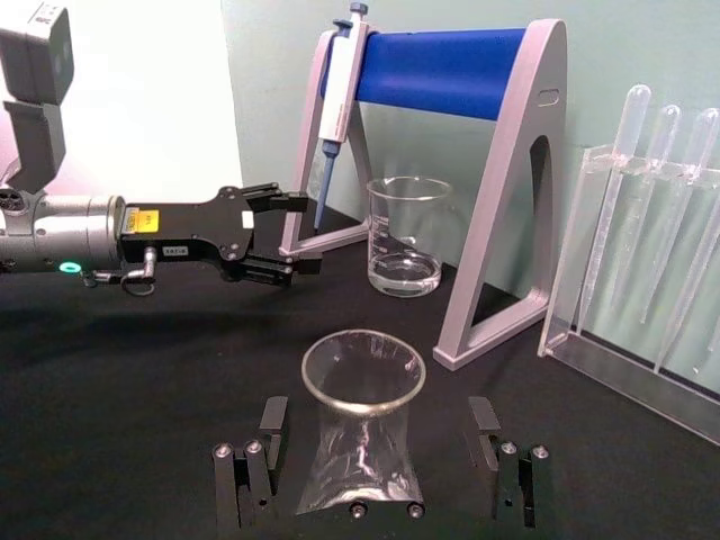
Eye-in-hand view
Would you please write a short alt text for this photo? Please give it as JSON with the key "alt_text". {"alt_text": "A robot's wrist view of a dark lab bench with glassware, a stand, a clear rack and another robot arm."}
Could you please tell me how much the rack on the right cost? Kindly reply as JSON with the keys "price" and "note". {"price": null, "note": "I'm sorry, but the photo doesn't show what the rack cost, so I can't tell."}
Could you estimate how far the flask located at (362, 450) is from the camera in millimeters? Return JSON. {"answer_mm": 158}
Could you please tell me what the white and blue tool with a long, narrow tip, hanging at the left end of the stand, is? It is a pipette, used for measuring and moving small amounts of liquid.
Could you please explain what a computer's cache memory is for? Cache memory keeps frequently used data close to the processor so that it can be reached more quickly.
the depth at point (487, 236) in millimeters? Return JSON. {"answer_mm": 351}
